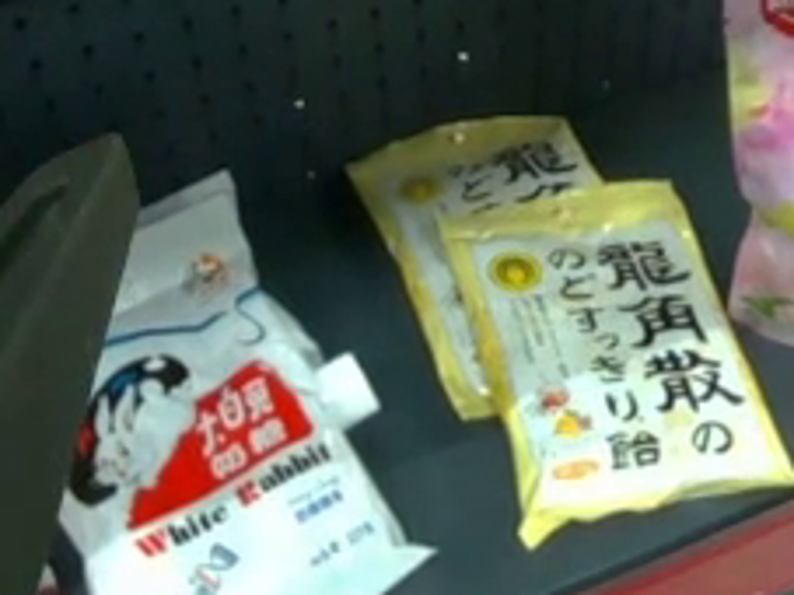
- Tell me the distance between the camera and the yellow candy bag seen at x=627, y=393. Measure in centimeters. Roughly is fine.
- 54 cm
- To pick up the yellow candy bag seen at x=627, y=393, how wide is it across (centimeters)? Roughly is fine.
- 12 cm
